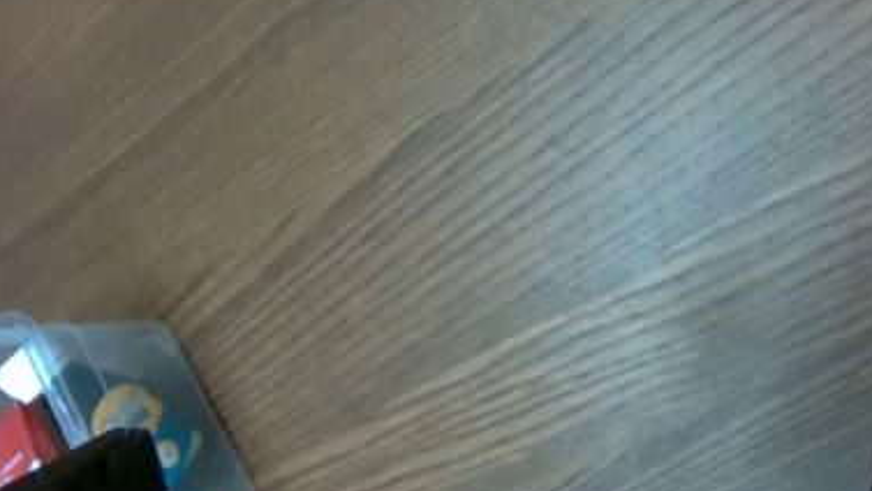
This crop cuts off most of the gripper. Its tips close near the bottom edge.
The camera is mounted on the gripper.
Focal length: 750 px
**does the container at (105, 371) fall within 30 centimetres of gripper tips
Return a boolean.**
False

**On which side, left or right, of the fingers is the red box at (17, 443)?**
left

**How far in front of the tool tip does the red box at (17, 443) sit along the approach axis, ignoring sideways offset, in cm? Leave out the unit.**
22.6

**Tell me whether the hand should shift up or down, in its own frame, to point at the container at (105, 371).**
down

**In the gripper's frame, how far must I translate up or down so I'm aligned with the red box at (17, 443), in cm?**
down 20.8

